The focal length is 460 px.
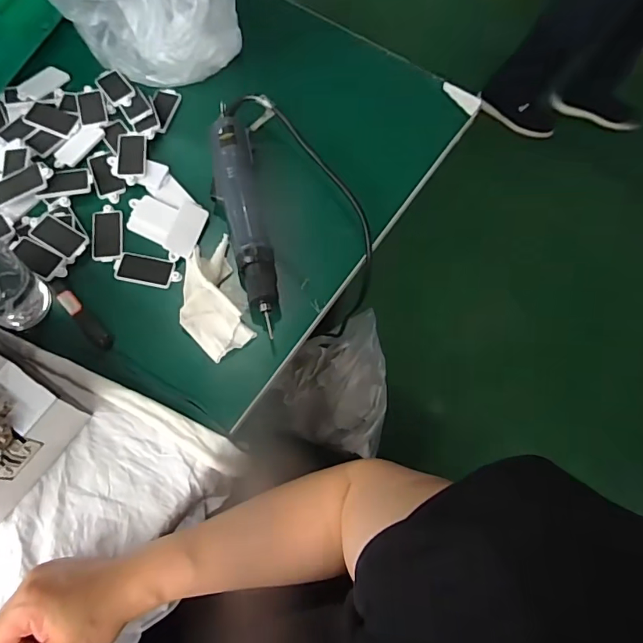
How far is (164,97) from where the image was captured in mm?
567

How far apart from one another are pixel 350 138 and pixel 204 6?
0.245 meters

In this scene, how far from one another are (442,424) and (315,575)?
3.711ft

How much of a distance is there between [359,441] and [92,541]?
0.754m

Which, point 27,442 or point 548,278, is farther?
point 548,278

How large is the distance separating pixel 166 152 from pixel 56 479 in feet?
1.239

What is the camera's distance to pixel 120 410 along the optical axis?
419mm

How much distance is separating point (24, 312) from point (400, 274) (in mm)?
1238

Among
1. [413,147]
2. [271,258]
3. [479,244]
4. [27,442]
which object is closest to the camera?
[27,442]

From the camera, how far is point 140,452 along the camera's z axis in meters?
0.410

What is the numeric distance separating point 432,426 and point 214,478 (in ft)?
3.578

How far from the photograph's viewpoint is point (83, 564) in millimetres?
329

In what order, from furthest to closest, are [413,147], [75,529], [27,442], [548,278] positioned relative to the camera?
1. [548,278]
2. [413,147]
3. [75,529]
4. [27,442]

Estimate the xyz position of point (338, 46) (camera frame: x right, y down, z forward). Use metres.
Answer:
(0.018, -0.359, 0.635)

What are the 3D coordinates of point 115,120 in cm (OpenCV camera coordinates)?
(-24.6, -23.6, 53.9)

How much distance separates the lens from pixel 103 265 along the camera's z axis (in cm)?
47.5

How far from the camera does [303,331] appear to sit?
48.3cm

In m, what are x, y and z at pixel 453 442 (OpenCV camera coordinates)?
(0.382, 0.362, 1.369)

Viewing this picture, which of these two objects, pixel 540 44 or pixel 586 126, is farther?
pixel 586 126

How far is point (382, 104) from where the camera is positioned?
0.640 metres

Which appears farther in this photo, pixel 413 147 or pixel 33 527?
pixel 413 147

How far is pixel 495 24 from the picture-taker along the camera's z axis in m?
1.893

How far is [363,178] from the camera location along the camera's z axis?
65.0cm
